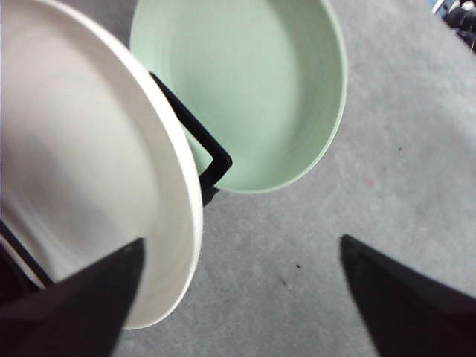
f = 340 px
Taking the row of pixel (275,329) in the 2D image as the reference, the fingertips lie above it.
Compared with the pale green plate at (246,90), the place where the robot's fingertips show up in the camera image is lower.
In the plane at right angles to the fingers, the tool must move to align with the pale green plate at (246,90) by 0.1 cm to the right and 4.1 cm up.
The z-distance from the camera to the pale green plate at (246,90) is 28.8 cm.
